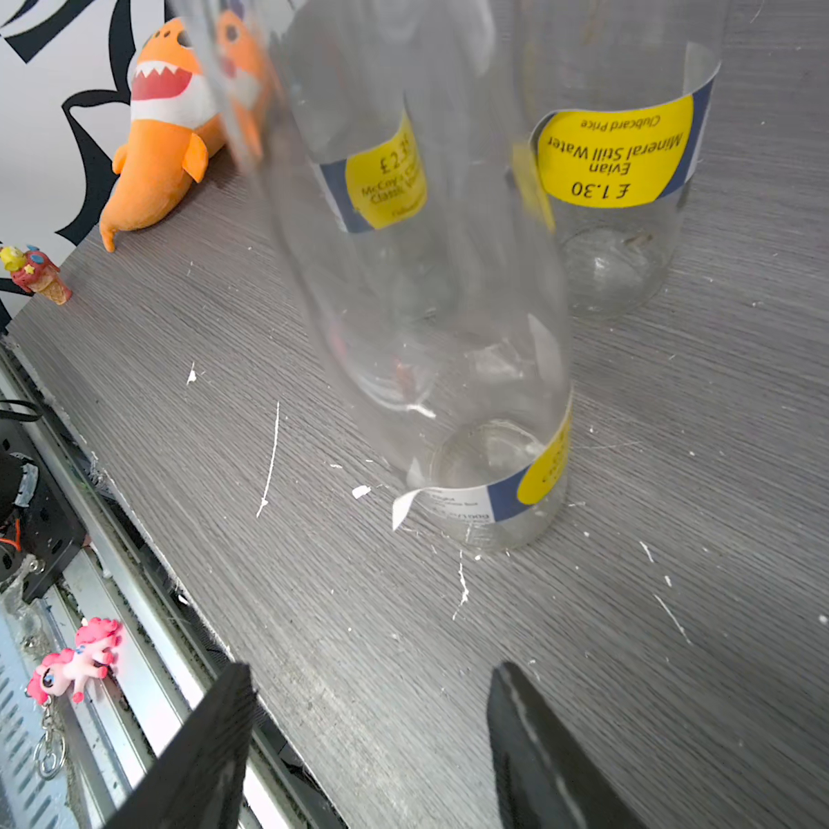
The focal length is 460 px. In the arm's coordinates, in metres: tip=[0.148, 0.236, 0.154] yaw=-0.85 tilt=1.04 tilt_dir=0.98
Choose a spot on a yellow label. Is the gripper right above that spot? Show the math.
Yellow label: pixel (542, 481)
Where the gripper would land: (505, 696)
Offset right in the image ≈ 0.034 m
Offset up in the image ≈ 0.065 m
Image right, in the arm's axes = (cos(yaw), sin(yaw)) = (cos(-0.85), sin(-0.85)) = (0.660, -0.751)
Image up, in the arm's axes = (-sin(yaw), cos(yaw)) = (0.751, 0.660)
Move = offset right × image right + offset up × image up = 0.034 × (0.660, -0.751) + 0.065 × (0.751, 0.660) = (0.071, 0.017) m
Goal = tip + move = (0.148, 0.236) + (0.071, 0.017) = (0.219, 0.253) m
Distance to move = √(0.071² + 0.017²) = 0.073 m
Lined up (within 0.02 m)? 0.073 ≥ 0.02, so no
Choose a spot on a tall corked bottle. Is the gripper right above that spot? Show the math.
Tall corked bottle: pixel (616, 61)
Where the gripper would land: (505, 696)
Offset right in the image ≈ 0.082 m
Offset up in the image ≈ 0.164 m
Image right, in the arm's axes = (cos(yaw), sin(yaw)) = (cos(-0.85), sin(-0.85)) = (0.660, -0.751)
Image up, in the arm's axes = (-sin(yaw), cos(yaw)) = (0.751, 0.660)
Move = offset right × image right + offset up × image up = 0.082 × (0.660, -0.751) + 0.164 × (0.751, 0.660) = (0.177, 0.047) m
Goal = tip + move = (0.148, 0.236) + (0.177, 0.047) = (0.325, 0.283) m
Distance to move = √(0.177² + 0.047²) = 0.183 m
Lined up (within 0.02 m)? 0.183 ≥ 0.02, so no
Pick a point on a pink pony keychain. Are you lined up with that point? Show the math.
Pink pony keychain: pixel (81, 663)
Where the gripper would land: (505, 696)
Offset right in the image ≈ -0.251 m
Offset up in the image ≈ 0.016 m
Image right, in the arm's axes = (cos(yaw), sin(yaw)) = (cos(-0.85), sin(-0.85)) = (0.660, -0.751)
Image up, in the arm's axes = (-sin(yaw), cos(yaw)) = (0.751, 0.660)
Move = offset right × image right + offset up × image up = -0.251 × (0.660, -0.751) + 0.016 × (0.751, 0.660) = (-0.154, 0.199) m
Goal = tip + move = (0.148, 0.236) + (-0.154, 0.199) = (-0.006, 0.435) m
Distance to move = √((-0.154)² + 0.199²) = 0.252 m
Lined up (within 0.02 m)? 0.252 ≥ 0.02, so no
